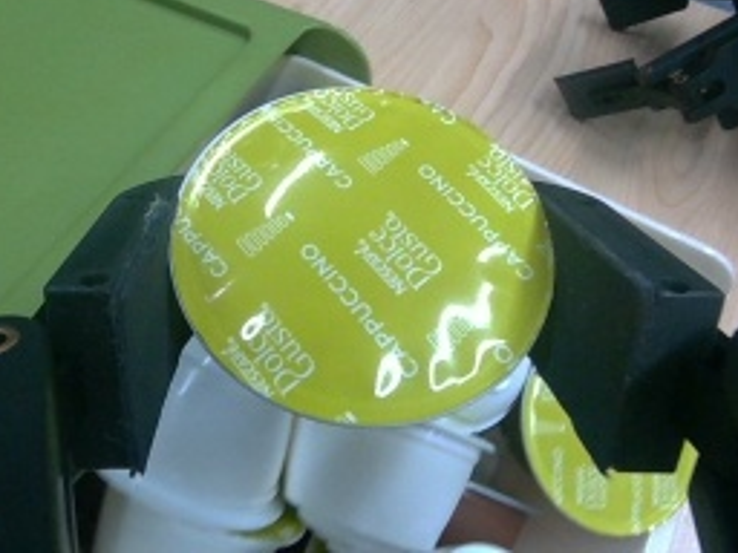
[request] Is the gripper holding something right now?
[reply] Yes, a round capsule.
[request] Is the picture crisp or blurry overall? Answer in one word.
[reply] Blurry
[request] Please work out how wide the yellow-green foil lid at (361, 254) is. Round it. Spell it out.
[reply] two inches
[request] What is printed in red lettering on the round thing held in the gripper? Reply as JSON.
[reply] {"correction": "the lettering is white, not red", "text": "Nescafé Dolce Gusto Cappuccino"}
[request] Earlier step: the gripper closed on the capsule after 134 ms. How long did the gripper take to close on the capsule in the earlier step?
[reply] 134 ms
